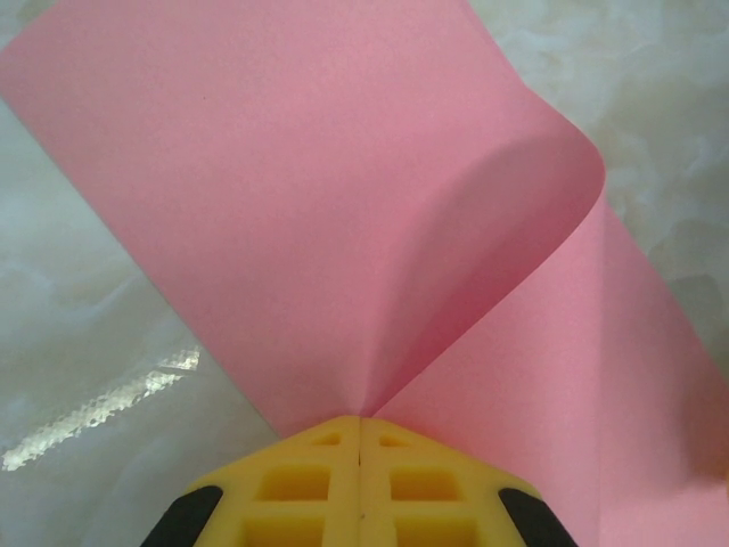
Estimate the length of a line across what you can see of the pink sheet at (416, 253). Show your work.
True size ~ 10.0 cm
Endpoints: (245, 393), (573, 127)
Size in the image = sqrt((573 - 245)**2 + (393 - 127)**2) = 422 px
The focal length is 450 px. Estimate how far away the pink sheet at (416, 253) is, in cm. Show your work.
Depth = focal length * true size / size in the image = 450 * 10.0 / 422 = 10.7 cm
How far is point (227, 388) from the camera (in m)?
0.091
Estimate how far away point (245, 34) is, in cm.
9.3
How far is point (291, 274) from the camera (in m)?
0.093
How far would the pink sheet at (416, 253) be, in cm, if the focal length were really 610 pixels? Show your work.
Depth = focal length * true size / size in the image = 610 * 10.0 / 422 = 14.5 cm
